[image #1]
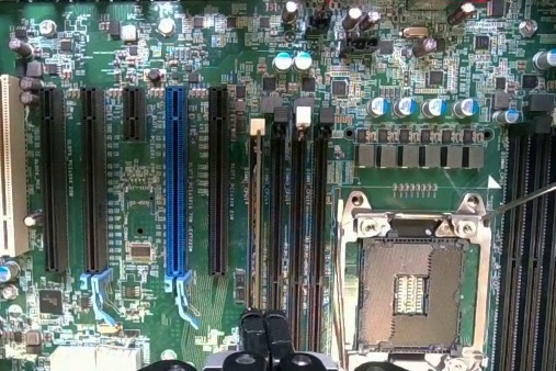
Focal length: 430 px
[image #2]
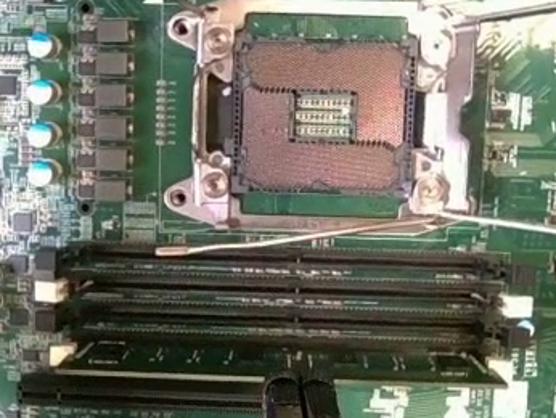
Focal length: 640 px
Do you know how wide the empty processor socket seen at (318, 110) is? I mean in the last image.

5.6 centimetres

